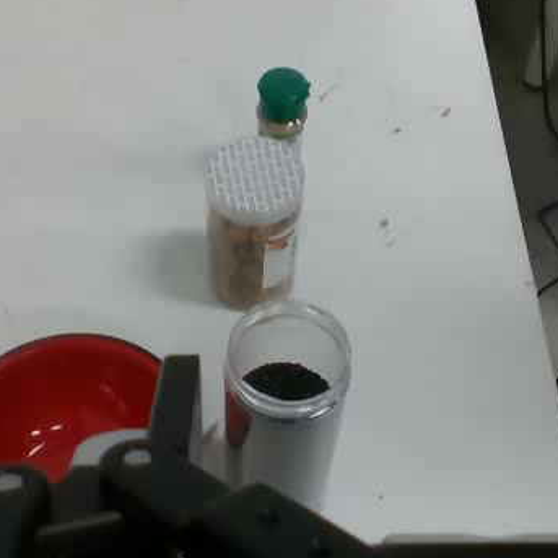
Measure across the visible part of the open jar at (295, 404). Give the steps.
Actual size ≈ 6.0 cm
Endpoints: (224, 389), (341, 414)
Size in the image = √((341 − 224)² + (414 − 389)²) = 120 px
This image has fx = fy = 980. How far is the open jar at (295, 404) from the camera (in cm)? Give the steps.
Depth = focal length × actual size / size in the image = 980 × 6.0 / 120 = 49.0 cm
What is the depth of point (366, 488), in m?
0.636
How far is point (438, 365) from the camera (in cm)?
68.9
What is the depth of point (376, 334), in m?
0.702
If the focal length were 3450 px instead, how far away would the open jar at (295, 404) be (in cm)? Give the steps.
Depth = focal length × actual size / size in the image = 3450 × 6.0 / 120 = 172.5 cm
